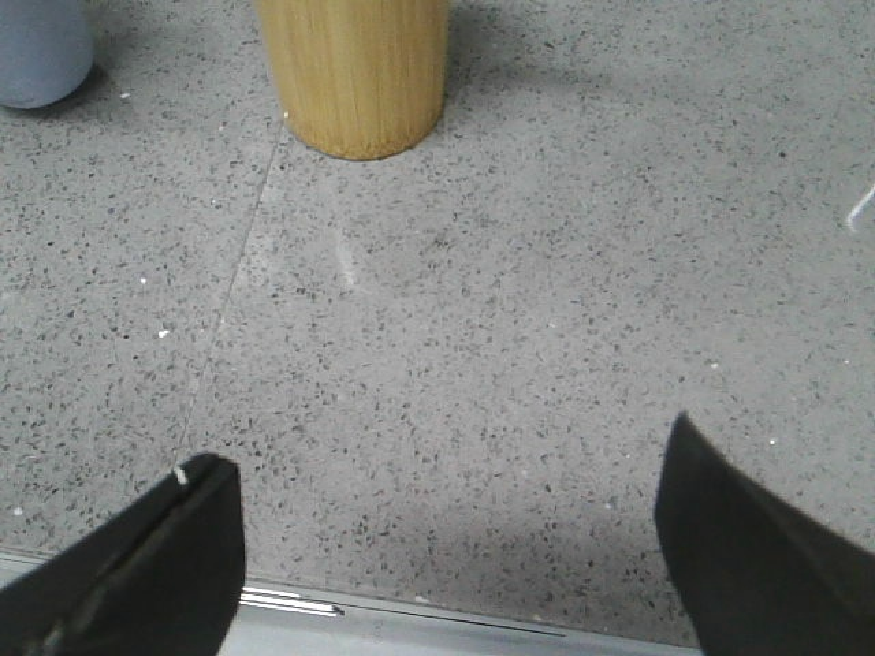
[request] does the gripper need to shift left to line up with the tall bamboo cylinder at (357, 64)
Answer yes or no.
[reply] yes
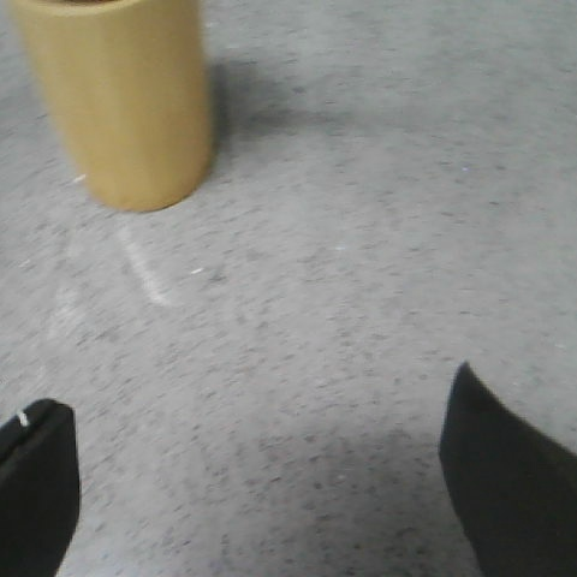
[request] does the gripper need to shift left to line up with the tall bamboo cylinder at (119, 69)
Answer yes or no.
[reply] yes
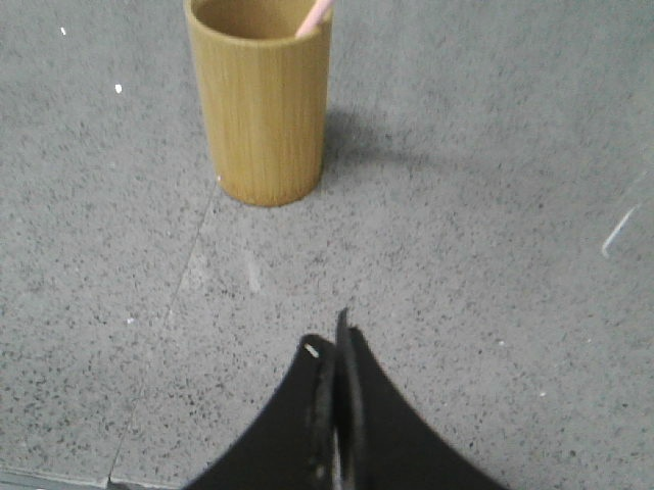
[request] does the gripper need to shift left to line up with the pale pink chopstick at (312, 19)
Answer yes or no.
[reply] yes
